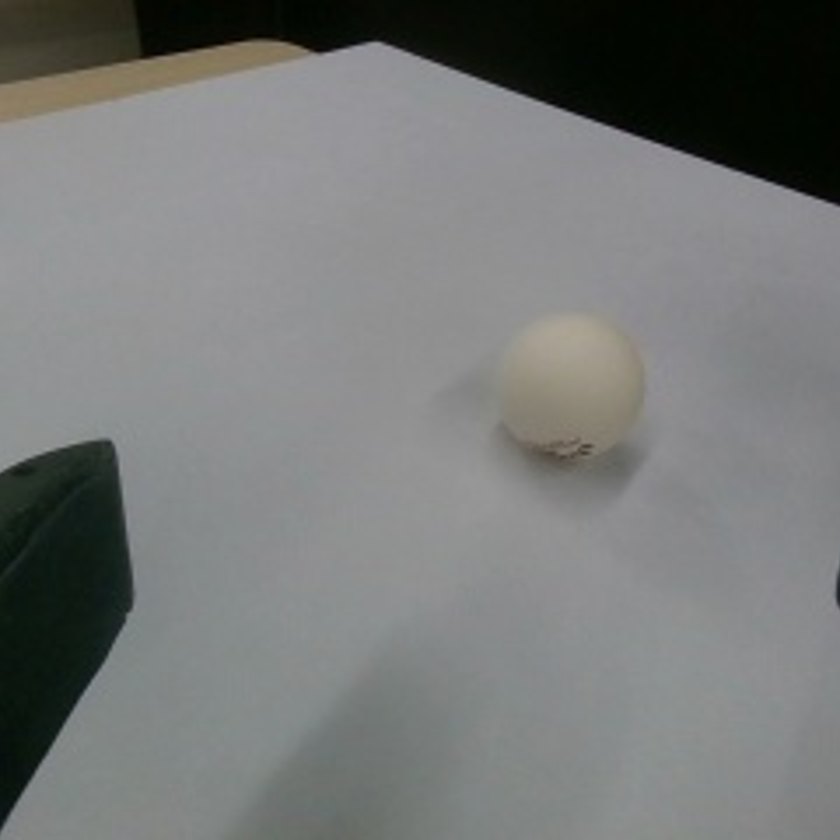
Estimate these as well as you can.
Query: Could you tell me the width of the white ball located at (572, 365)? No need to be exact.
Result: 38 millimeters
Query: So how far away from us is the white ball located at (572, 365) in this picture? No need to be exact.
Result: 193 millimeters
